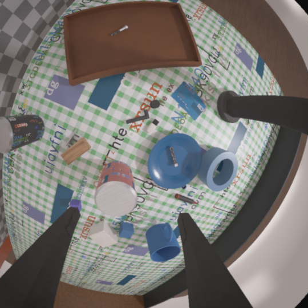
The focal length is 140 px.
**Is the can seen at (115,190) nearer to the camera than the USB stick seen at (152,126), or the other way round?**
Pretty sure it's the can.

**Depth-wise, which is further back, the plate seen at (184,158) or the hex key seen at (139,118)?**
It's the plate.

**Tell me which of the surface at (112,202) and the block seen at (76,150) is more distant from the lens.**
Probably the block seen at (76,150).

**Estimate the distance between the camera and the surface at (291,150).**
35.0 cm or so.

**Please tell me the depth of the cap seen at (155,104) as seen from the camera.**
The depth is 27.2 cm.

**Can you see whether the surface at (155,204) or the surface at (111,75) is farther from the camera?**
It would be the surface at (155,204).

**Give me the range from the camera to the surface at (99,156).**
About 29.2 cm from the camera.

